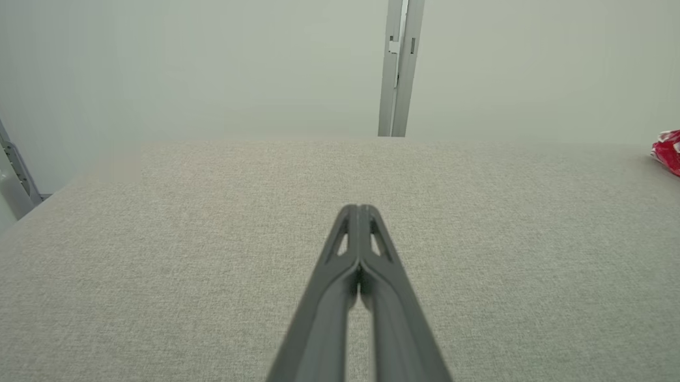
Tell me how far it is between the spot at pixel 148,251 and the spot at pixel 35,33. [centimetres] I'd say 80.8 centimetres.
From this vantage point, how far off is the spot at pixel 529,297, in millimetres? Its depth is about 246 millimetres.
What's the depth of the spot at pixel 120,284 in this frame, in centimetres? 25.1 centimetres, roughly.
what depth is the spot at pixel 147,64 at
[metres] I'd say 0.764 metres.
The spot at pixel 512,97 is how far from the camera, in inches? Close to 32.6 inches.
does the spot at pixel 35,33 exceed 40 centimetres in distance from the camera Yes
